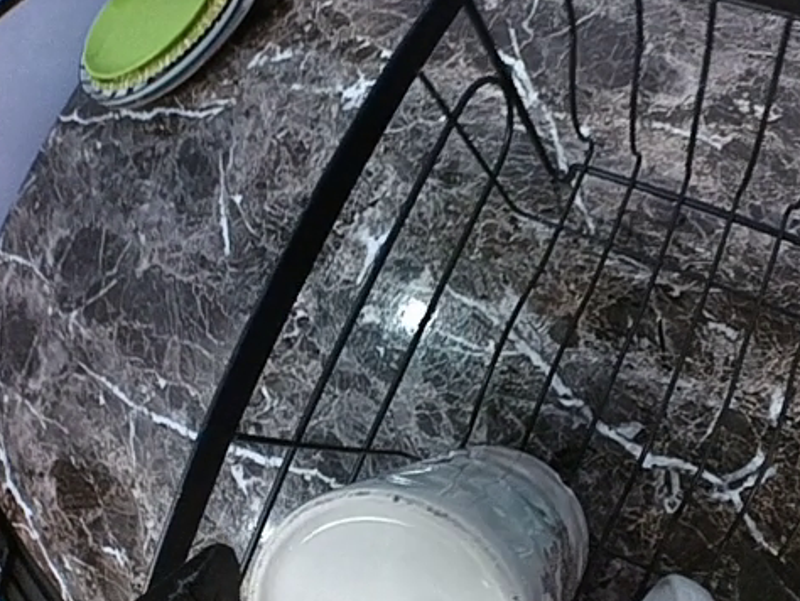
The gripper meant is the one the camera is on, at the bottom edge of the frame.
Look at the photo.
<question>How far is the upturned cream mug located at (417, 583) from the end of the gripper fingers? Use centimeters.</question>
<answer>3.3</answer>
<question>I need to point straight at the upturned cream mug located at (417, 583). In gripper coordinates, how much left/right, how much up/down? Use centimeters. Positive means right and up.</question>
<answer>-1.6, -2.3</answer>
